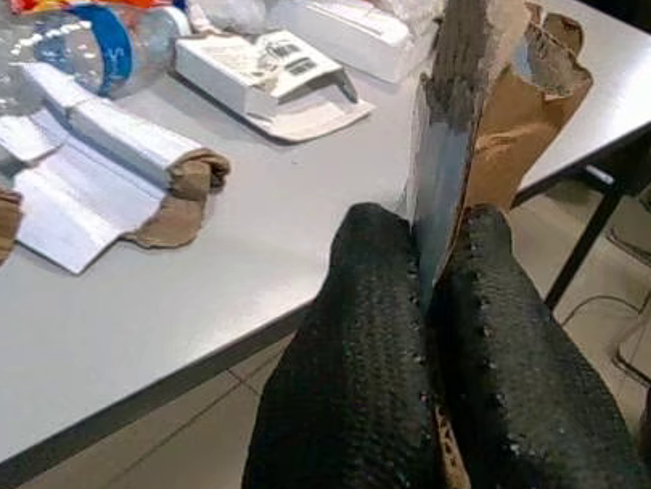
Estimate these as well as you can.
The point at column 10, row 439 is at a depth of 0.21 meters.
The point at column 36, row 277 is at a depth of 0.26 meters.
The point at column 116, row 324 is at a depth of 0.25 meters.
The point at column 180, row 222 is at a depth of 0.30 meters.
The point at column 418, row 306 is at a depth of 0.07 meters.
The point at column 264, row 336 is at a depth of 0.28 meters.
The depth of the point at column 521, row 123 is 0.10 meters.
